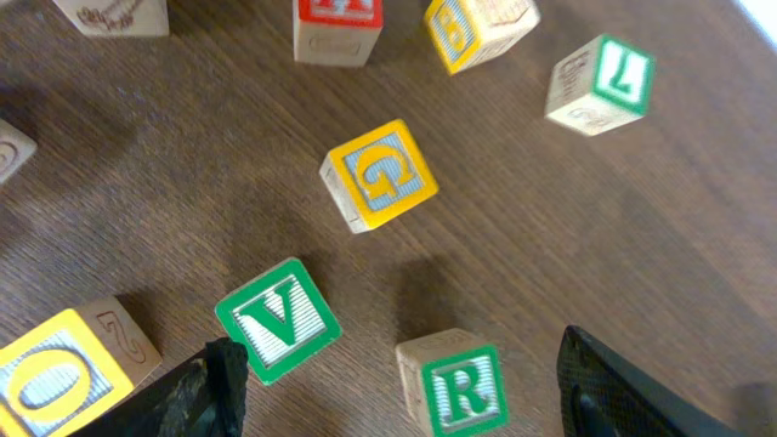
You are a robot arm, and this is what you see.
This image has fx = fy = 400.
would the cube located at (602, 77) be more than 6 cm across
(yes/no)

no

